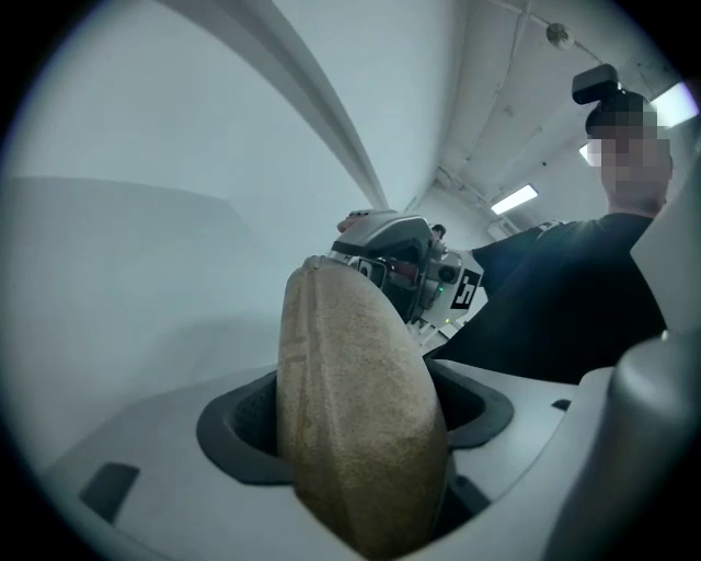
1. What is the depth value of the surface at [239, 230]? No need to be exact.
approximately 59 centimeters
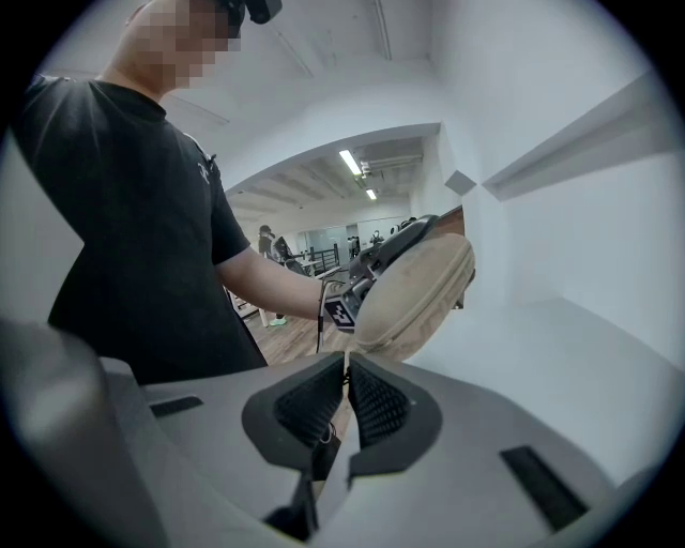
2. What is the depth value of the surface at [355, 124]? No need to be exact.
approximately 126 centimeters
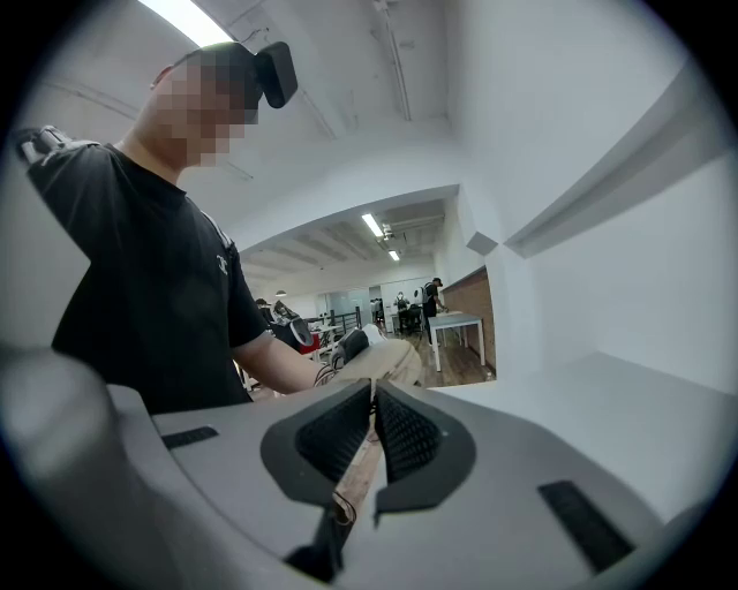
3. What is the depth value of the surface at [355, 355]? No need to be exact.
approximately 18 centimeters
